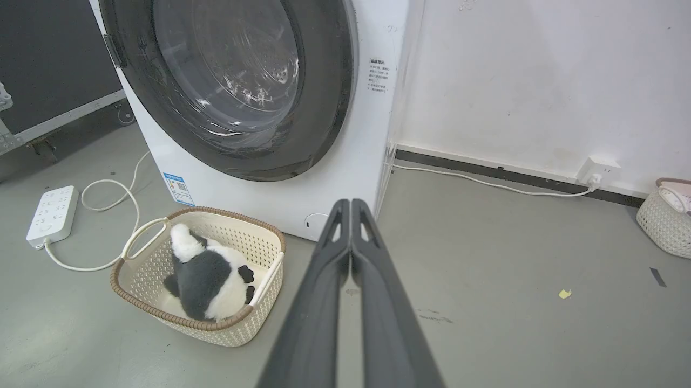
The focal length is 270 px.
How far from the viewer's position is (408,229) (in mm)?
810

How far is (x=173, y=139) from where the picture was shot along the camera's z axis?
0.585m

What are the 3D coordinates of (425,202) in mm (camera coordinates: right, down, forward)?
(278, 38, 910)

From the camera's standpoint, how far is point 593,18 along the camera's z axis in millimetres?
662

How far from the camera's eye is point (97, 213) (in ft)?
2.619

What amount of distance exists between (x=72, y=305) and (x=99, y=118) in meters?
1.167

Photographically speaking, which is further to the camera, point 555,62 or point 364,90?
point 555,62

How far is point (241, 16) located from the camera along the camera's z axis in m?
0.445

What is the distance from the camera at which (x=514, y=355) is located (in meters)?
0.541

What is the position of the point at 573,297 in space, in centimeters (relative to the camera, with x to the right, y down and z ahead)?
(57.6, 26.9, 64.4)

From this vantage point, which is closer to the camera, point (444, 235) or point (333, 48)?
point (333, 48)

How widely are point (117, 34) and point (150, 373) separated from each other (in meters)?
0.641

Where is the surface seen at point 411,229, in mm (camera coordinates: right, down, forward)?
(203, 117, 807)

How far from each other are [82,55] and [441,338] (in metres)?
1.540

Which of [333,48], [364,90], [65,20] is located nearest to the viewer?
[333,48]

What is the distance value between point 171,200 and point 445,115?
0.972 m

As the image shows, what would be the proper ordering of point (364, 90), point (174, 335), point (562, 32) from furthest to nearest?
point (562, 32) > point (174, 335) > point (364, 90)

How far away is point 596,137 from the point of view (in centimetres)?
83.4

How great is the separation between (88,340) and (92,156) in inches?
33.97

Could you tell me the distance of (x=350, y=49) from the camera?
1.163 feet

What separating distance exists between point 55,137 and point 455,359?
1782 millimetres

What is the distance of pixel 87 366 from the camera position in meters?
0.483

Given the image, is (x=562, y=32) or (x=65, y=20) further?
(x=65, y=20)
